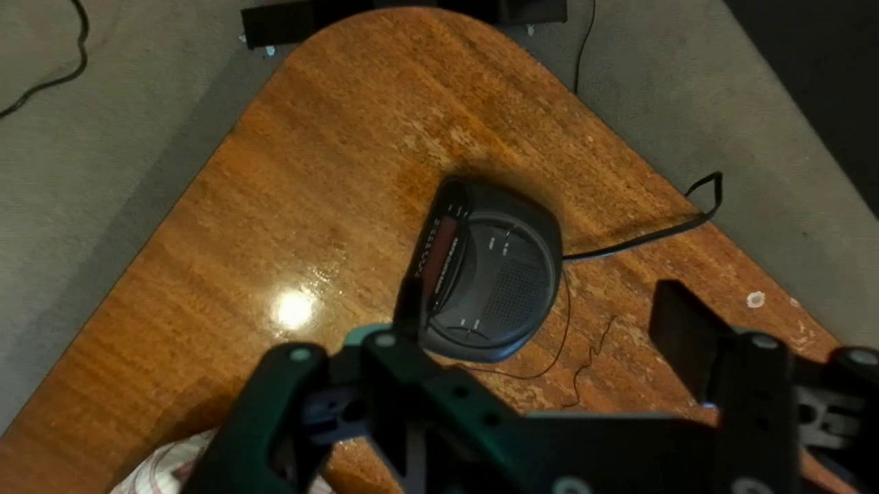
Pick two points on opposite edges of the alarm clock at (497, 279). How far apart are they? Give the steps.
Physical span ≈ 11.1 cm
Edge pixels: (414, 252), (554, 298)
Span in the image = √((554 − 414)² + (298 − 252)²) = 147 px
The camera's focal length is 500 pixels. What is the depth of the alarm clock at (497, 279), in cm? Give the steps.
Distance = focal length × physical span ÷ span in the image = 500 × 11.1 ÷ 147 = 37.8 cm
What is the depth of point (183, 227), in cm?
39.0
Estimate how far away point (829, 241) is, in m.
1.193
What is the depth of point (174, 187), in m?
1.125
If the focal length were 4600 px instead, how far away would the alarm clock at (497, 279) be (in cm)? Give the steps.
Distance = focal length × physical span ÷ span in the image = 4600 × 11.1 ÷ 147 = 347.3 cm
